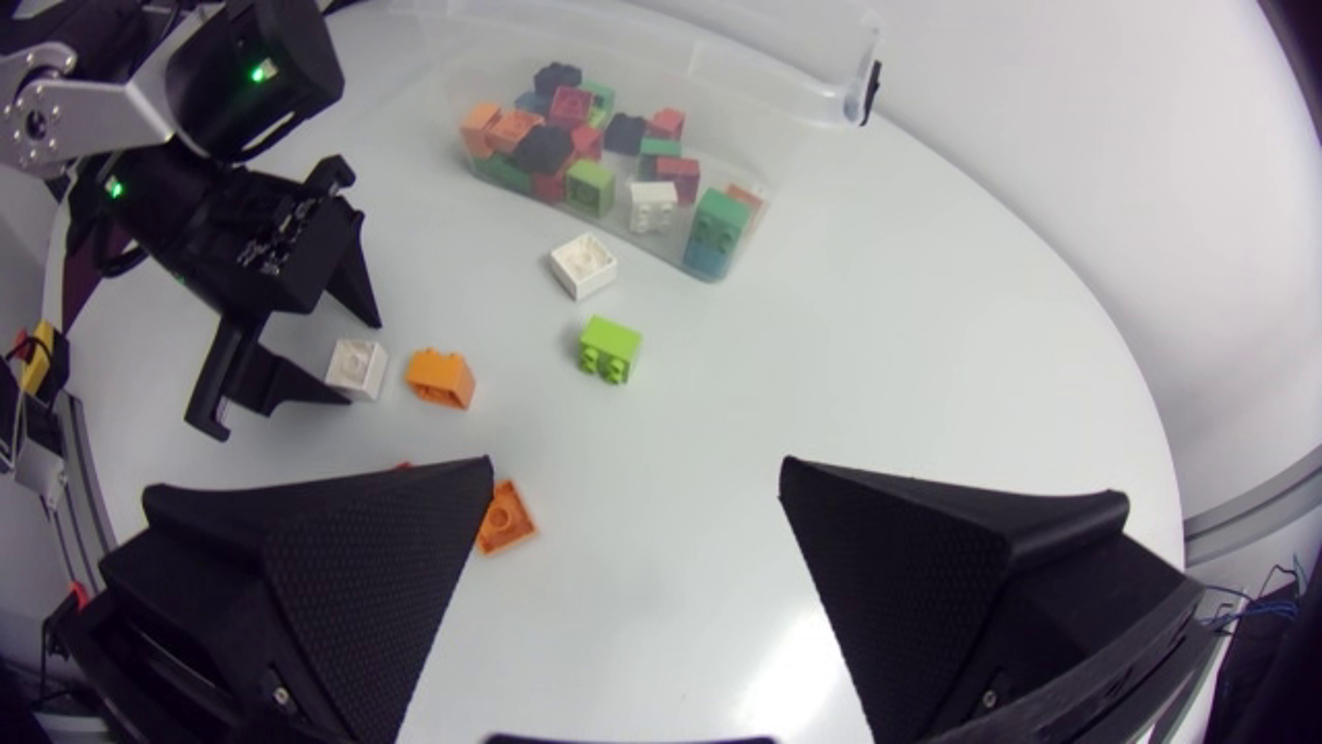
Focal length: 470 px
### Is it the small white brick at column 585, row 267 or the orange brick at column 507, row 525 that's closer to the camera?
the orange brick

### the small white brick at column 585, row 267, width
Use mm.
~39 mm

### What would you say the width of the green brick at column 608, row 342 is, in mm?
~32 mm

